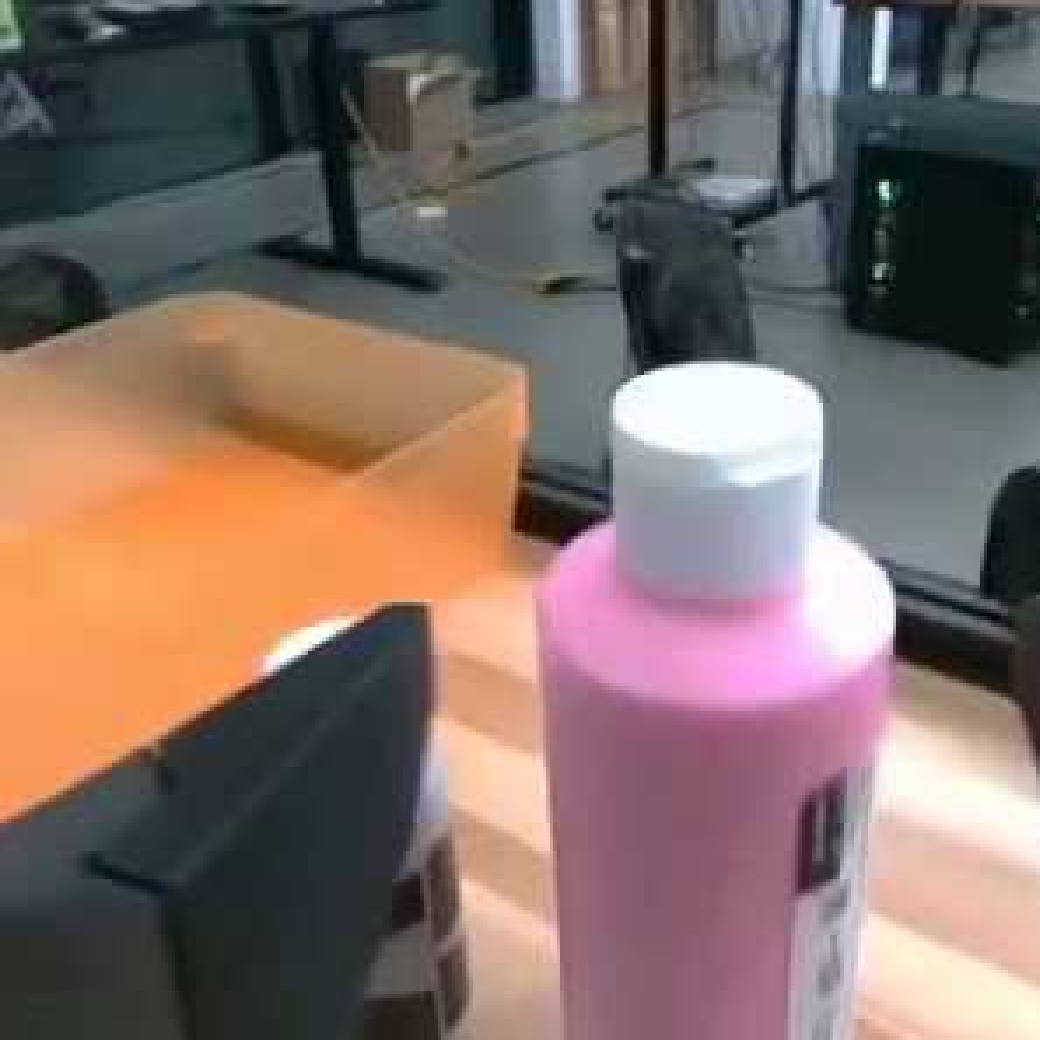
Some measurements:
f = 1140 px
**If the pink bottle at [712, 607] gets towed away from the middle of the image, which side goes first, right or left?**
right

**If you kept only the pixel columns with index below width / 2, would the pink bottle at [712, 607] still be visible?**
no

